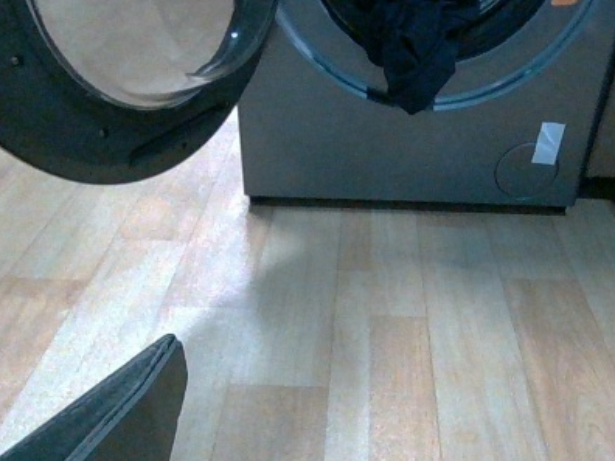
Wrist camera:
I'm checking: the surface at <500, 101> further than 200 cm from the camera? Answer yes or no.
Answer: no
I'm checking: the surface at <451, 278> further than 58 cm from the camera? Answer yes or no.
Answer: yes
I'm checking: the surface at <333, 30> further than 200 cm from the camera? Answer yes or no.
Answer: no
I'm checking: the surface at <302, 329> further than 180 cm from the camera? Answer yes or no.
Answer: no
I'm checking: the surface at <527, 44> further than 75 cm from the camera? Answer yes or no.
Answer: yes
I'm checking: the surface at <535, 155> further than 70 cm from the camera? Answer yes or no.
Answer: yes
